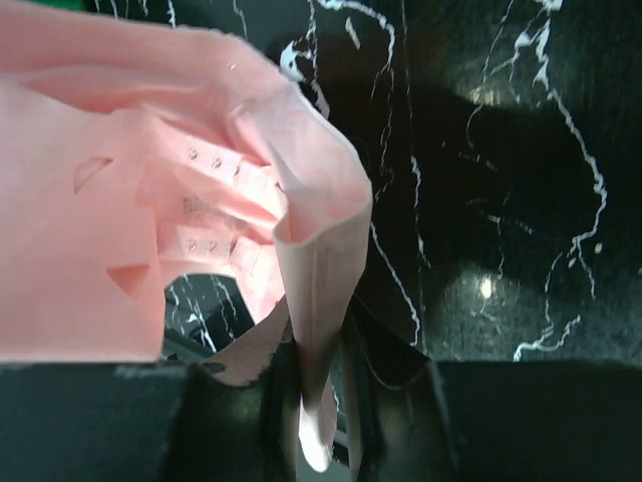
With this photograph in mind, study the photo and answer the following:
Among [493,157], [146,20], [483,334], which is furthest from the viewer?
[146,20]

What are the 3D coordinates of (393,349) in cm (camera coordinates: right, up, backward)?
(1.5, -2.3, -8.6)

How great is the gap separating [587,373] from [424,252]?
12.7cm

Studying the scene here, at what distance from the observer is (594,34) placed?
0.102m

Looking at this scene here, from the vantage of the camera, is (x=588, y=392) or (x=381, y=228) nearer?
(x=588, y=392)

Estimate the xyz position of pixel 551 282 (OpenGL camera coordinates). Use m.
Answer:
(0.076, -0.013, -0.131)

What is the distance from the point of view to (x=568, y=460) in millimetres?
29

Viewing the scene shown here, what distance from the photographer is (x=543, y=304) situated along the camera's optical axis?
135 millimetres

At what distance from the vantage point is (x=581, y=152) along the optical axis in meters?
0.113

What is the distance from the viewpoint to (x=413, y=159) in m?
0.148

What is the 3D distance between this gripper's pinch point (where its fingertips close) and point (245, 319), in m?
0.138

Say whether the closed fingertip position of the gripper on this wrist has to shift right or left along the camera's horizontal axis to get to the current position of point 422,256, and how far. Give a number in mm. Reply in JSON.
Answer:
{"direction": "right", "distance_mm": 42}

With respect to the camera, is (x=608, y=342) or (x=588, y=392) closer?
(x=588, y=392)

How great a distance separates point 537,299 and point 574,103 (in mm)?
64

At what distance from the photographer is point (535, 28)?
4.32 inches

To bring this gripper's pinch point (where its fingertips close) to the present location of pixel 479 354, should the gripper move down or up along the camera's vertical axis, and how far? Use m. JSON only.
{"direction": "down", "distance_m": 0.025}

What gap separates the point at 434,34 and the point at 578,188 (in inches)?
2.61

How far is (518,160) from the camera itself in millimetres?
124

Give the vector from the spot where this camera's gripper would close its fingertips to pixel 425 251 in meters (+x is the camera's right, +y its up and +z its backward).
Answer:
(0.042, 0.017, -0.009)

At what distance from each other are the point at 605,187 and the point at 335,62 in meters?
0.104

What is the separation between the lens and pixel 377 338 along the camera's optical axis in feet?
0.307

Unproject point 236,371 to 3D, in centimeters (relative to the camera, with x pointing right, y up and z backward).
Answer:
(-1.7, -2.4, -7.3)

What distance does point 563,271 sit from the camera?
0.127 metres

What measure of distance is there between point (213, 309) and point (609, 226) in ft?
0.836

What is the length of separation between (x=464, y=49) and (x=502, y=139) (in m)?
0.031

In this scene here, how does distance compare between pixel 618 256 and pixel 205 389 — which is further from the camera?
pixel 618 256

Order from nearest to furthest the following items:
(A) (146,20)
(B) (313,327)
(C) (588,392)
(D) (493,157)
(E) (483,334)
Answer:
1. (C) (588,392)
2. (B) (313,327)
3. (D) (493,157)
4. (E) (483,334)
5. (A) (146,20)
